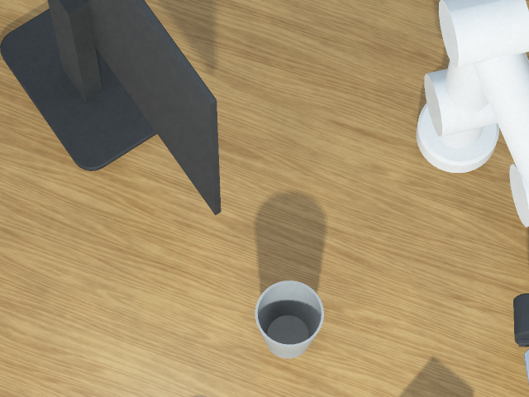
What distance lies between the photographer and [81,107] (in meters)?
2.523

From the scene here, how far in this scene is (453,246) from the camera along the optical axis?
2.477 m

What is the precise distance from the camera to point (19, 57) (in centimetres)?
254.4

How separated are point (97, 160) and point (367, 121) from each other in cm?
34.4

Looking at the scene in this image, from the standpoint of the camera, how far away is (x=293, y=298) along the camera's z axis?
7.860 ft

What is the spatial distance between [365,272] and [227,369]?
20.9cm

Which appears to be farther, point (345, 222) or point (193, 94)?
point (345, 222)

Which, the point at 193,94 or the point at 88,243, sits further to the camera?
the point at 88,243

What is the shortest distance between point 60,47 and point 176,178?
0.218 m

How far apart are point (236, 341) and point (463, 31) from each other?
1.672 ft

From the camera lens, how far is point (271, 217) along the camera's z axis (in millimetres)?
2487

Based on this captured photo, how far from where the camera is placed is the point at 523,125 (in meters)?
2.277

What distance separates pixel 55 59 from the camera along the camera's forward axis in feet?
8.345

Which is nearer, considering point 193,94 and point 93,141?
point 193,94

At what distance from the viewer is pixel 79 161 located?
2499 mm

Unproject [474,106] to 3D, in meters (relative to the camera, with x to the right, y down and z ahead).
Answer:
(0.247, -0.108, 2.352)

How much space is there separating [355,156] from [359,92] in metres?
0.088

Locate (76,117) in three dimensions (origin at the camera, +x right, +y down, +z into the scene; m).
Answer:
(-0.237, -0.103, 2.518)

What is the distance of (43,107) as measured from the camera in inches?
99.29

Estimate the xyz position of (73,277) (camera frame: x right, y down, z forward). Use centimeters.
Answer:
(-23.5, 9.7, 246.0)

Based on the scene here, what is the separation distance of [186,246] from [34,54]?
32.1cm
